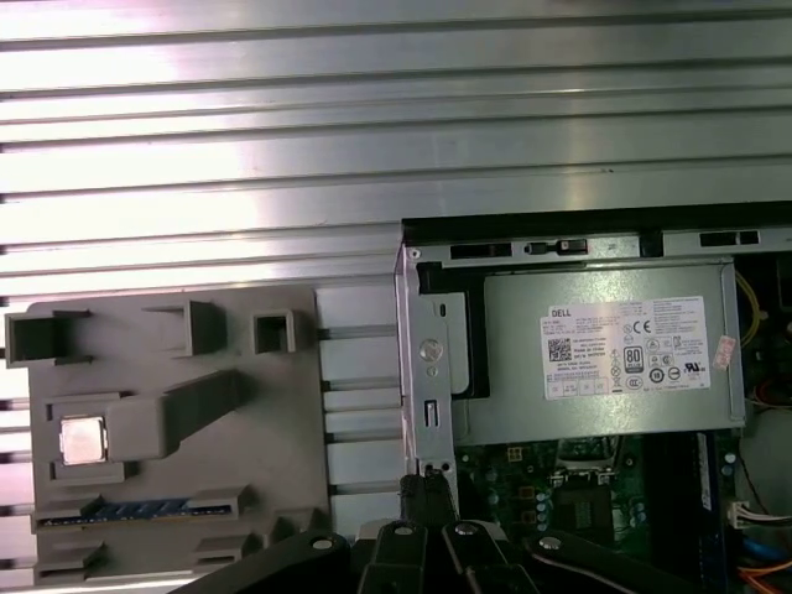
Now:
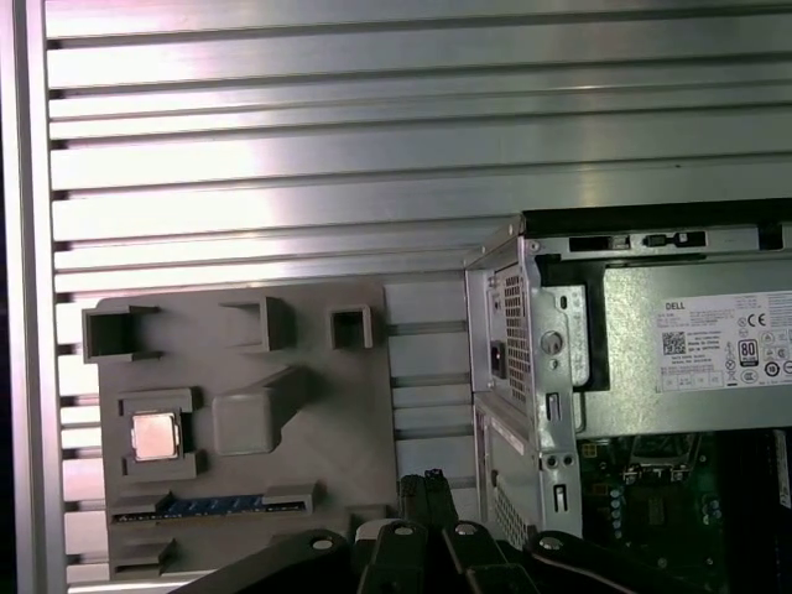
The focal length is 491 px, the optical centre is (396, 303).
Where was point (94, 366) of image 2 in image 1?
[24, 371]
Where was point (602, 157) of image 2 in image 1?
[534, 162]
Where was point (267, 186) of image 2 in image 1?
[205, 190]
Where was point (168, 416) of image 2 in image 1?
[97, 420]
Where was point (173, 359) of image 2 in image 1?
[104, 363]
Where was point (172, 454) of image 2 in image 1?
[100, 458]
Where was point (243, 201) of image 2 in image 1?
[176, 205]
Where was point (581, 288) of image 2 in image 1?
[460, 296]
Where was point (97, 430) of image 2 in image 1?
[28, 434]
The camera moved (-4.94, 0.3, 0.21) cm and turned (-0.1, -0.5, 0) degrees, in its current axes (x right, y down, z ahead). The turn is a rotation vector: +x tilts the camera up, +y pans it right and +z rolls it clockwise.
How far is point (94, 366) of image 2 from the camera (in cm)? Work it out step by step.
Match in image 1: (24, 371)
Lens distortion: small
Corrected for the turn = (24, 371) rotated by (0.1, 0.5, 0) degrees = (31, 370)
Parallax in x = 31 - 94 = -63 px
Pixels from centre = 31 - 396 = -365 px
Depth = (focal length · move right - pixels from centre · move ahead) / parallax = (491 · (-4.94) - (-365) · 0.21) / (-63) = (-2425.54 - (-76.65)) / (-63) = -2348.89 / (-63) = 37.3 cm
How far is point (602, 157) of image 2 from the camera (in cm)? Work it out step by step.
Match in image 1: (534, 162)
Lens distortion: small
Corrected for the turn = (534, 162) rotated by (0.1, 0.5, 0) degrees = (539, 161)
Parallax in x = 539 - 602 = -63 px
Pixels from centre = 539 - 396 = 143 px
Depth = (focal length · move right - pixels from centre · move ahead) / parallax = (491 · (-4.94) - 143 · 0.21) / (-63) = (-2425.54 - 30.03) / (-63) = -2455.57 / (-63) = 39.0 cm
